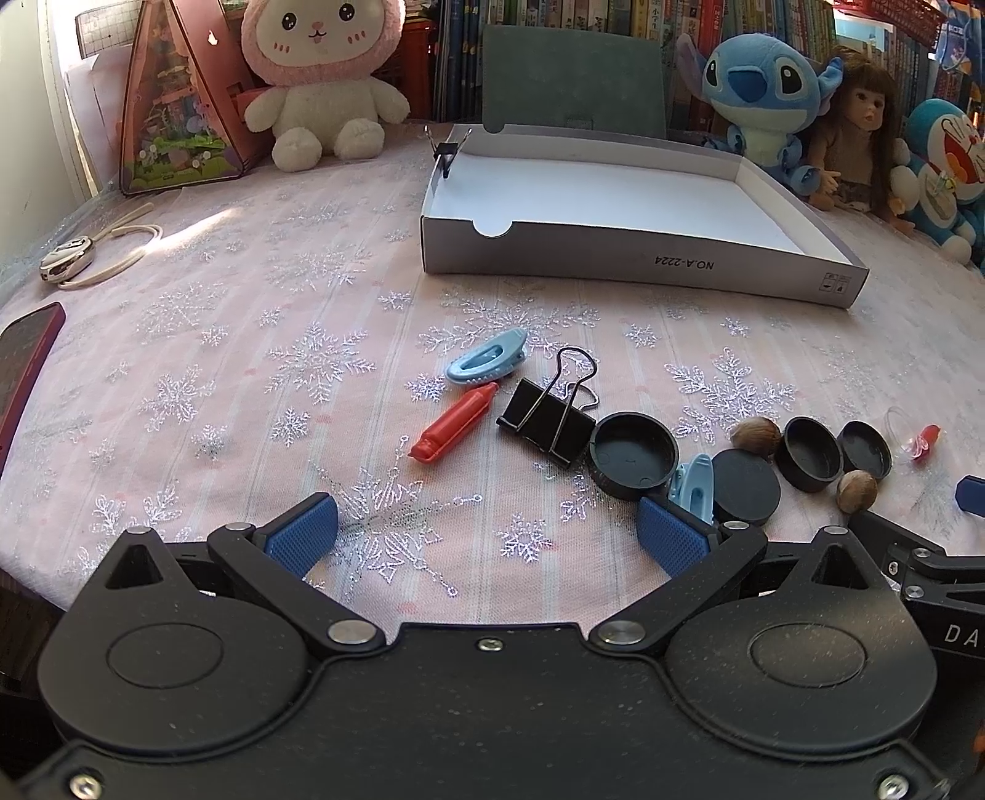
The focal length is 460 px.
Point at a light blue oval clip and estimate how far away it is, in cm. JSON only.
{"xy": [494, 359], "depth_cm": 19.5}
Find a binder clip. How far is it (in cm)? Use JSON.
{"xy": [548, 420], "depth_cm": 17.1}
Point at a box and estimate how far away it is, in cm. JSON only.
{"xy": [528, 201], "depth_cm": 32.5}
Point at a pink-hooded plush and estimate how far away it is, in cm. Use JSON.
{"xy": [316, 51], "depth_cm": 32.8}
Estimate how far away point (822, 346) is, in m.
0.23
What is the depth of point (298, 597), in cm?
6.7
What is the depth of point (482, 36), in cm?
43.1
